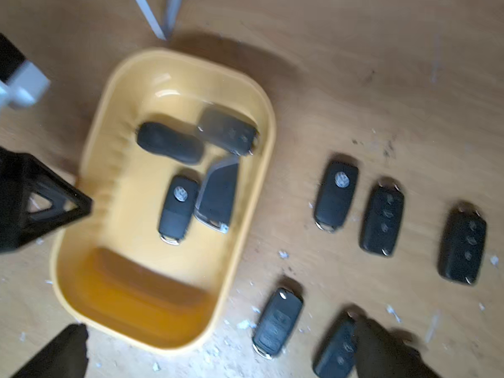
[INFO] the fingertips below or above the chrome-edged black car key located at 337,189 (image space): below
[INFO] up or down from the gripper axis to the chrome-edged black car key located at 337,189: down
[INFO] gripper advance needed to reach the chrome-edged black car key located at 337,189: 19.1 centimeters
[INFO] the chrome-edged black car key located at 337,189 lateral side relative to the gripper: right
